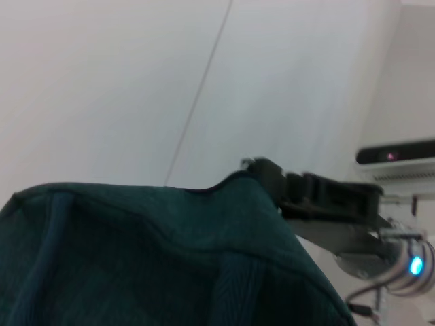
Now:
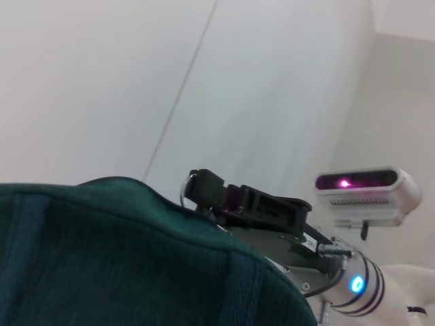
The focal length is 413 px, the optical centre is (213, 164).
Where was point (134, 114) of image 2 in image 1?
[162, 103]
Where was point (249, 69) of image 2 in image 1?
[275, 50]
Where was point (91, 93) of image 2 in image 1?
[118, 84]
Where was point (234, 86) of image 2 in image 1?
[261, 69]
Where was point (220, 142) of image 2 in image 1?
[249, 127]
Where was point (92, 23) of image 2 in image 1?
[116, 11]
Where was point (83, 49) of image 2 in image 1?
[108, 39]
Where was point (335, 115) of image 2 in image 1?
[365, 93]
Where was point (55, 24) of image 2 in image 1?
[79, 14]
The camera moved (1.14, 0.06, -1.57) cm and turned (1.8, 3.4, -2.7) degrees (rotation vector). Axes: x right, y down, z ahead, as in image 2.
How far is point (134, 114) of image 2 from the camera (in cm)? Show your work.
In image 1: (162, 103)
Lens distortion: small
With the camera's turn undone = (162, 103) rotated by (-1.8, -3.4, 2.7) degrees = (140, 113)
Disparity in x = 140 - 134 = 6 px, too small to triangulate
Estimated depth ≈ 61.9 cm
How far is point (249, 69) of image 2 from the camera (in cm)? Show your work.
In image 1: (275, 50)
Lens distortion: small
With the camera's turn undone = (275, 50) rotated by (-1.8, -3.4, 2.7) degrees = (255, 67)
Disparity in x = 255 - 249 = 6 px, too small to triangulate
Estimated depth ≈ 87.2 cm
